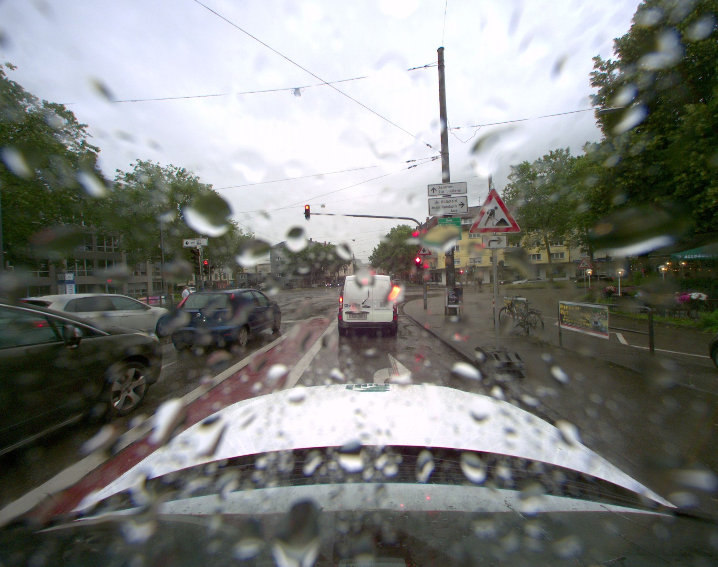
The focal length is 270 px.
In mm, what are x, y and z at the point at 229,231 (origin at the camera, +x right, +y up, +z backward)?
(-22669, 8313, -45286)

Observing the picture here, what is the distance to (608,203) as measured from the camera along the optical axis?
1605 centimetres

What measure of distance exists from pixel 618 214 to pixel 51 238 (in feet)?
171

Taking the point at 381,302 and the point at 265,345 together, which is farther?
the point at 381,302

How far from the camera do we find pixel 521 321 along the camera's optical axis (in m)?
7.33

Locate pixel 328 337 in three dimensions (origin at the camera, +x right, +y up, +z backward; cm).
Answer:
(-102, -153, -757)

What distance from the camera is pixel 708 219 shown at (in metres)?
11.9

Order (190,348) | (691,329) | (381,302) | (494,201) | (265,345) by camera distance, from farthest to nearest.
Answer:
(691,329) > (381,302) > (265,345) > (190,348) > (494,201)

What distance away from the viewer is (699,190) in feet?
39.4

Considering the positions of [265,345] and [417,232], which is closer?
[265,345]

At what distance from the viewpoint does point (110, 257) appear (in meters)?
45.6

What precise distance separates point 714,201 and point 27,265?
61.1 meters

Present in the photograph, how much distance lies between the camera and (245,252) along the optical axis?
7612 cm

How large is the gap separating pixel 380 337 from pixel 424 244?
9.26 m

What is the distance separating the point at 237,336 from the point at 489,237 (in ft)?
18.5

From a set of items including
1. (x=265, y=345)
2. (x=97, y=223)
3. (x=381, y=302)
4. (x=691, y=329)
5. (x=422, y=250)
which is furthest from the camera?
(x=97, y=223)

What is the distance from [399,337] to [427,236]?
21.5ft

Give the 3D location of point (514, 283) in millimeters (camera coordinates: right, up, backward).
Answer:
(20225, -162, -36148)

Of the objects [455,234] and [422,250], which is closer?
[455,234]

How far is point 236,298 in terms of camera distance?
6.43m

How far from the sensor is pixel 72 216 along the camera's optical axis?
29.4m

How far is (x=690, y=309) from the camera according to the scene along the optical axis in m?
10.7

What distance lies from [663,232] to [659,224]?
0.64 m
